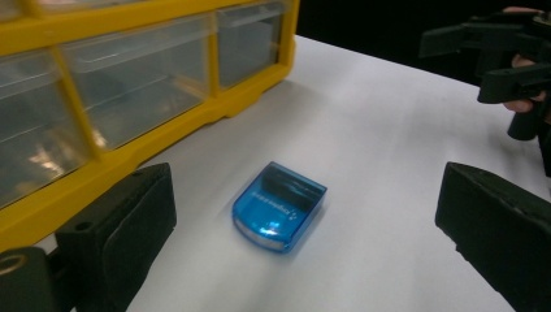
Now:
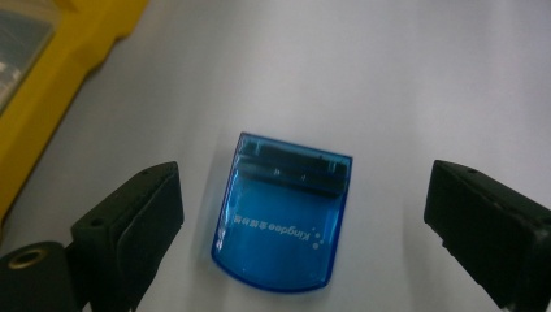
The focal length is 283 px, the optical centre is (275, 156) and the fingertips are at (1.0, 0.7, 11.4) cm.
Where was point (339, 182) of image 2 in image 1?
[315, 196]
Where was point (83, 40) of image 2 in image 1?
[212, 108]
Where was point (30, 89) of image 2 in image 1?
[175, 122]
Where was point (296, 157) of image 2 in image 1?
[295, 179]
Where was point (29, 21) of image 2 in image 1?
[195, 95]
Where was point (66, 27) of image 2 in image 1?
[208, 102]
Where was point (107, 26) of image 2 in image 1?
[225, 107]
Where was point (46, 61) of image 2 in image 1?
[190, 112]
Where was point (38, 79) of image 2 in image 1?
[182, 118]
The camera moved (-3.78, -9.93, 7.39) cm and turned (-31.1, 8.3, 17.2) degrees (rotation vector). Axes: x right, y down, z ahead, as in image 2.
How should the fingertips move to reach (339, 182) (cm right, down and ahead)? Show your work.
Same point in image 1: (315, 196)
Lens distortion: small
Without the rotation = (315, 196) rotated by (31.1, -8.3, -17.2) degrees = (261, 29)
Disparity in y = 29 - 182 = -153 px
Pixels from centre = 29 - 156 = -127 px
Depth = (focal length × move down - pixels from centre × move ahead) / disparity = (283 × (-9.93) - (-127) × 7.39) / (-153) = (-2810.19 - (-938.53)) / (-153) = -1871.66 / (-153) = 12.2 cm
Right of the camera = (x - centre x) × depth / focal length = (339 - 275) × 12.2 / 283 = 2.8 cm
Down from the camera = (y - centre y) × depth / focal length = (182 - 156) × 12.2 / 283 = 1.1 cm
From the fingertips = (right, down, depth) - fingertips = (2.8, 1.1, 12.2) - (1.0, 0.7, 11.4) = (1.8, 0.4, 0.8) cm
Would closing now pinch that exact spot? maybe
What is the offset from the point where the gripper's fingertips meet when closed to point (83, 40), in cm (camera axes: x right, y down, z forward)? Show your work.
Same point in image 1: (212, 108)
Lens distortion: small
Without the rotation = (212, 108) rotated by (31.1, -8.3, -17.2) degrees = (98, -54)
Disparity in y = -54 - 40 = -94 px
Pixels from centre = -54 - 156 = -210 px
Depth = (focal length × move down - pixels from centre × move ahead) / disparity = (283 × (-9.93) - (-210) × 7.39) / (-94) = (-2810.19 - (-1551.9)) / (-94) = -1258.29 / (-94) = 13.4 cm
Right of the camera = (x - centre x) × depth / focal length = (83 - 275) × 13.4 / 283 = -9.1 cm
Down from the camera = (y - centre y) × depth / focal length = (40 - 156) × 13.4 / 283 = -5.5 cm
From the fingertips = (right, down, depth) - fingertips = (-9.1, -5.5, 13.4) - (1.0, 0.7, 11.4) = (-10.1, -6.2, 2.0) cm
Would closing now pinch that exact spot? no
